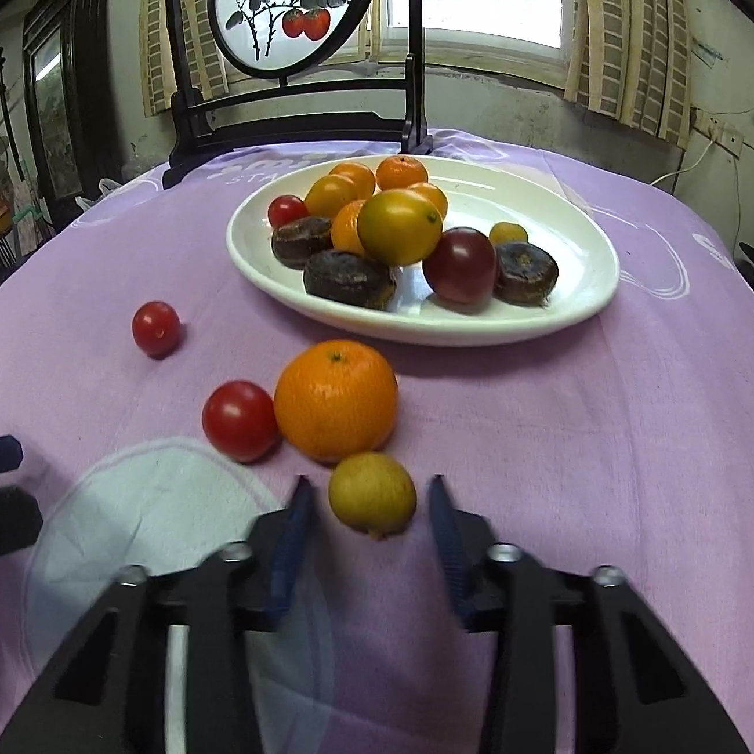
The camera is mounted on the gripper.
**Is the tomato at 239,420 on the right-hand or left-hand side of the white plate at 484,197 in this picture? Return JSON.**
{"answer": "left"}

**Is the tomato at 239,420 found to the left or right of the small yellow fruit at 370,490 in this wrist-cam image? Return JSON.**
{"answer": "left"}

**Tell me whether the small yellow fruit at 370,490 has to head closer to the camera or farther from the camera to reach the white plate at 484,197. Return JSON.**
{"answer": "farther"}

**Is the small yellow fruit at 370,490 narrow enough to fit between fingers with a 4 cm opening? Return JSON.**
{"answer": true}

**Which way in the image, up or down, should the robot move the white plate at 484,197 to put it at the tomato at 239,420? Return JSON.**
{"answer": "down"}

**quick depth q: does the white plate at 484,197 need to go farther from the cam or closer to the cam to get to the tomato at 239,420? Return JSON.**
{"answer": "closer"}

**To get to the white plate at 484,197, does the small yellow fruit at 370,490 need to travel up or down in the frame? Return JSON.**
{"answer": "up"}

